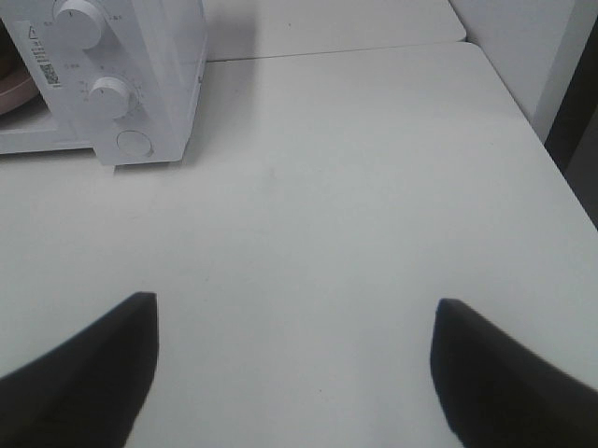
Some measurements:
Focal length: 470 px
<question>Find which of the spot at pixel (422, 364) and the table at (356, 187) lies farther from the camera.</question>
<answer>The table at (356, 187)</answer>
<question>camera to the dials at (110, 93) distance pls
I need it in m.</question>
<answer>About 0.442 m</answer>
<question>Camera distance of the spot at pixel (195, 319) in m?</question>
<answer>About 0.393 m</answer>
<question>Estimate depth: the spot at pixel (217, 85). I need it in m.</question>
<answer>About 0.630 m</answer>
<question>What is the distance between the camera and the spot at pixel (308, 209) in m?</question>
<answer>About 0.463 m</answer>
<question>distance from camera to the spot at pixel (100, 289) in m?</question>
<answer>About 0.423 m</answer>
